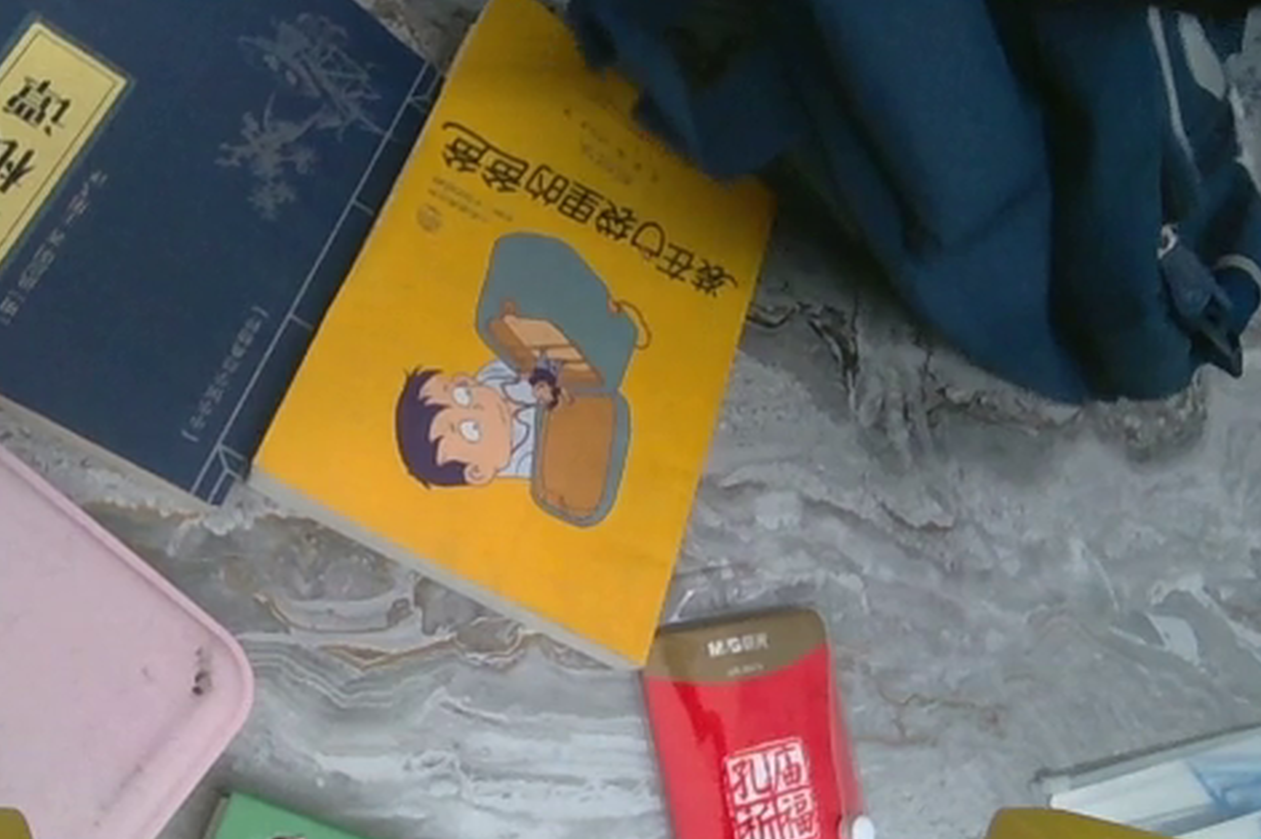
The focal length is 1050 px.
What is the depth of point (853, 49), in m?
0.269
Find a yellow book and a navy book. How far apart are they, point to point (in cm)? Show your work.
Yellow book: at (498, 412), depth ~ 34.6 cm
Navy book: at (108, 217), depth ~ 31.1 cm
Offset in the image plane ~ 12.9 cm
Depth offset = 34.6 - 31.1 = 3.5 cm
Distance = sqrt(offset in the image plane**2 + depth offset**2) = sqrt(12.9**2 + 3.5**2) = 13.4 cm
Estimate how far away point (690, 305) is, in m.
0.394
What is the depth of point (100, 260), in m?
0.306
